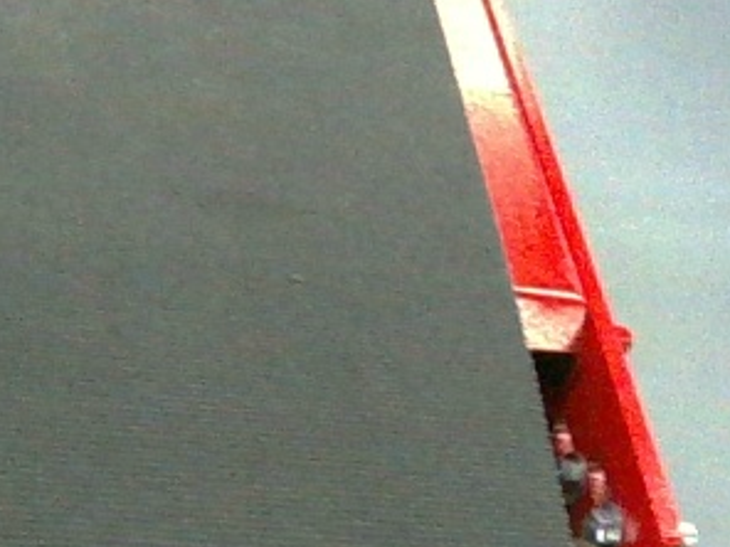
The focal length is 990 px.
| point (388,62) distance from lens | 46.7 centimeters. |
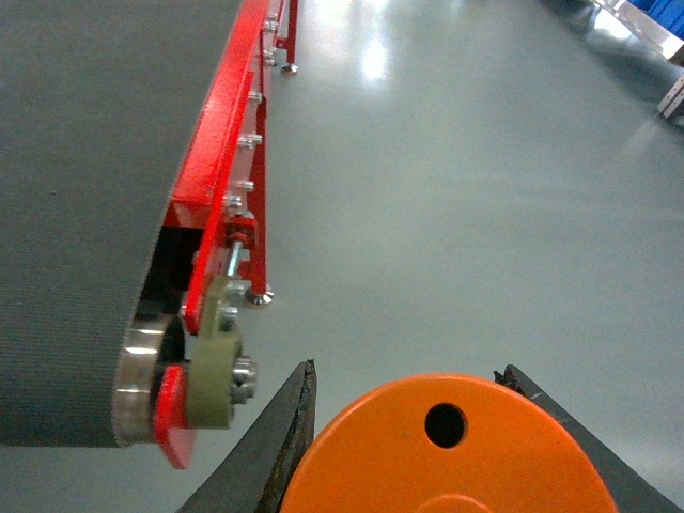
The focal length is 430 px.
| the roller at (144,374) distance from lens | 25.2 centimeters. |
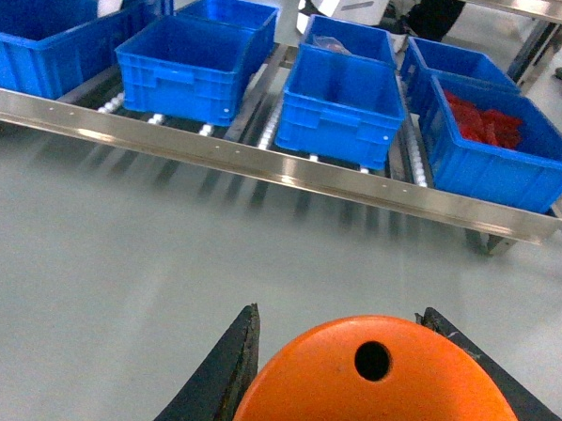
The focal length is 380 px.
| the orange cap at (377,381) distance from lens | 6.3 centimeters. |
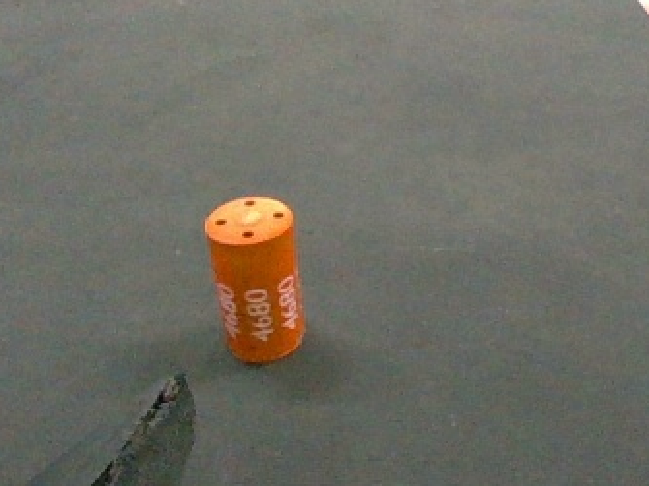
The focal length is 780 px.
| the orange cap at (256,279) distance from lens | 40.3 centimeters. |
